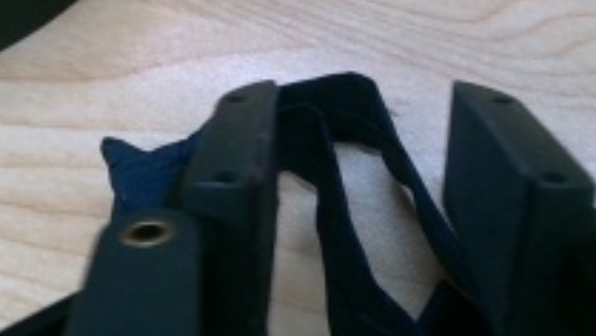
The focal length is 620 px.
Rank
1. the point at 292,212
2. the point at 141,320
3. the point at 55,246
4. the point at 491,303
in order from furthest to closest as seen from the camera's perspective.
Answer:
the point at 55,246 → the point at 292,212 → the point at 491,303 → the point at 141,320

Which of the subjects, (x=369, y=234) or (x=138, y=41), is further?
(x=138, y=41)

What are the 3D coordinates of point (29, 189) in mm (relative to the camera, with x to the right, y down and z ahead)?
(-56, 4, 132)

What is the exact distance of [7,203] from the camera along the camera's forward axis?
5.20 inches

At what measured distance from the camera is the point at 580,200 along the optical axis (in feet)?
0.232

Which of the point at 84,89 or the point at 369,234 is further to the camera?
the point at 84,89

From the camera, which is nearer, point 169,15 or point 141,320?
point 141,320

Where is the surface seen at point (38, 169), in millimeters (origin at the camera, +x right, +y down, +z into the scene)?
(-55, 0, 134)

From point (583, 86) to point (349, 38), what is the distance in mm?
49

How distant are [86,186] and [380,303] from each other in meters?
0.070

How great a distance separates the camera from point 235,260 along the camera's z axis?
0.075 metres

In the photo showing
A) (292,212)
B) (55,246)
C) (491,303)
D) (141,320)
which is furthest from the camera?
(55,246)

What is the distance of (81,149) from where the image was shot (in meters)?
0.134

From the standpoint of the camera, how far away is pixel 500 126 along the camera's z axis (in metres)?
0.083

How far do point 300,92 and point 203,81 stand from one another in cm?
3.5

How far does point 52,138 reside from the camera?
136 millimetres

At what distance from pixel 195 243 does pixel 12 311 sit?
7.2cm

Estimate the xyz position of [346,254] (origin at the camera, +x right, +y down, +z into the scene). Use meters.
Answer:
(0.008, 0.014, 0.105)

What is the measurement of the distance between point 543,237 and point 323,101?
47 millimetres

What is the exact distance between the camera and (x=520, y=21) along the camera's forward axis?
128 millimetres

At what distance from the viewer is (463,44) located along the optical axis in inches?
5.06

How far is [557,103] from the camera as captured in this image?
120 millimetres

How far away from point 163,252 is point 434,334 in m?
0.042
